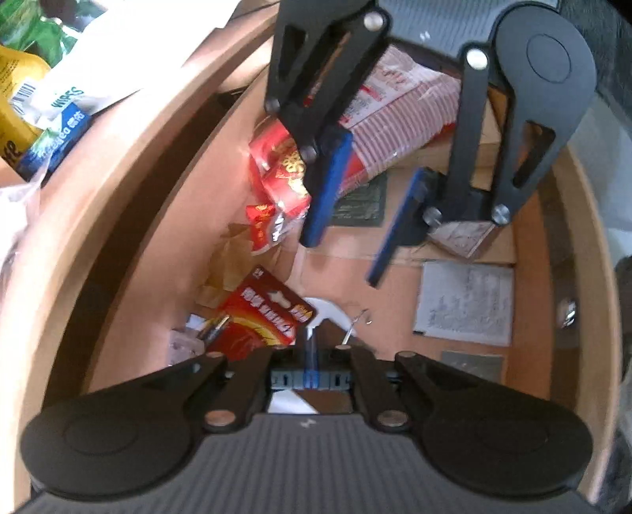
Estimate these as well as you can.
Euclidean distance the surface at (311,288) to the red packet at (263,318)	49 mm
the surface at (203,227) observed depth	286 mm
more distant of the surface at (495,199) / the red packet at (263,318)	the red packet at (263,318)
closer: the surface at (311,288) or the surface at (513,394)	the surface at (513,394)
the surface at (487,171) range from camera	236 mm
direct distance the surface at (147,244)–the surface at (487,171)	319 mm
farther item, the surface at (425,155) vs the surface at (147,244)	the surface at (425,155)
